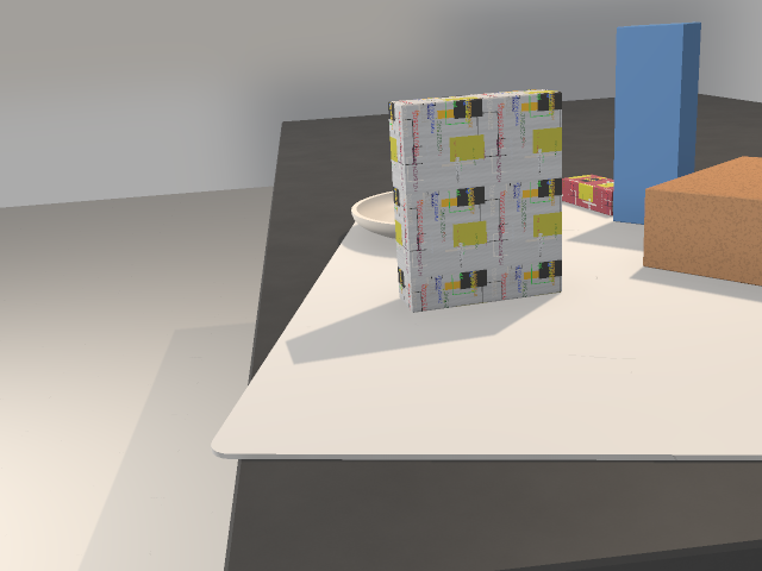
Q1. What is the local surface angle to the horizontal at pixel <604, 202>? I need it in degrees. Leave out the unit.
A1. 90

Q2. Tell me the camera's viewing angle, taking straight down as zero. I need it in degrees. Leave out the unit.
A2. 73

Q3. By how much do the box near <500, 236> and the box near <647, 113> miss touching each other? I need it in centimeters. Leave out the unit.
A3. 18.9

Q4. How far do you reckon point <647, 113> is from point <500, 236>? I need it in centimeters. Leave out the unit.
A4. 25.2

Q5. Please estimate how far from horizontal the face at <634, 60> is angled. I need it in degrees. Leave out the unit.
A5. 90

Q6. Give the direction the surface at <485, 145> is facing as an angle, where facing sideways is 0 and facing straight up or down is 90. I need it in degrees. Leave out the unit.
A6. 0

